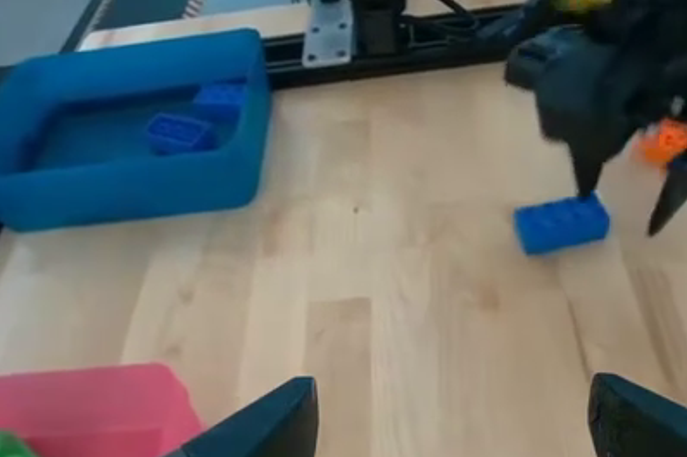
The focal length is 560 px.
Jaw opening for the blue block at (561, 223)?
Looks like 3.5 cm.
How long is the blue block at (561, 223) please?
Around 6.8 cm, longest side.
